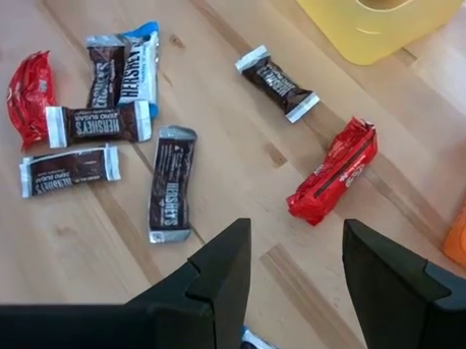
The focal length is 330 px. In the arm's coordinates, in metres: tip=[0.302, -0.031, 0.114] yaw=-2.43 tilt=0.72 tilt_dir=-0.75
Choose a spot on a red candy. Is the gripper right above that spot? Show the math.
Red candy: at (334, 174)
Spot straight below the gripper: (305, 271)
Offset right in the picture ~ 0.021 m
Offset up in the picture ~ 0.061 m
Picture right, in the arm's axes = (cos(yaw), sin(yaw)) = (cos(-2.43), sin(-2.43)) = (-0.757, -0.653)
Picture up, in the arm's axes = (-sin(yaw), cos(yaw)) = (0.653, -0.757)
Move = offset right * picture right + offset up * picture up = 0.021 * (-0.757, -0.653) + 0.061 * (0.653, -0.757) = (0.024, -0.060) m
New position = tip + move = (0.302, -0.031) + (0.024, -0.060) = (0.326, -0.091) m
Length of the move = sqrt(0.024**2 + (-0.060)**2) = 0.065 m
Lined up (within 0.02 m)? 0.065 >= 0.02, so no
